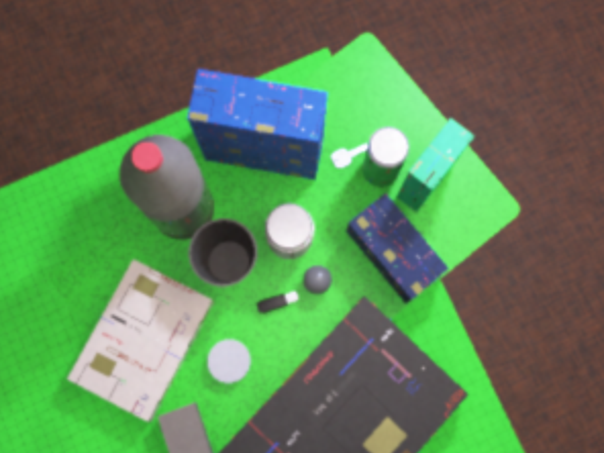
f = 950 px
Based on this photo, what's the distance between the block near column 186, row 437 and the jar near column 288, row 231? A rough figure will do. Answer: Approximately 0.3m.
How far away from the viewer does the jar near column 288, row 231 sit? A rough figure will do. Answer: Estimated at 1.2m.
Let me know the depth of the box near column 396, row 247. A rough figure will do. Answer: About 1.2m from the camera.
